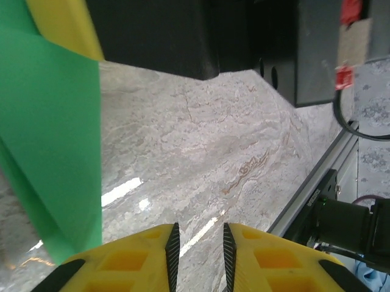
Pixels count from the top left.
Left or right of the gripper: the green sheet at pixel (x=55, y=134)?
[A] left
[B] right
A
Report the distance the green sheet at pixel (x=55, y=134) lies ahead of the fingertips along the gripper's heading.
0.021 m
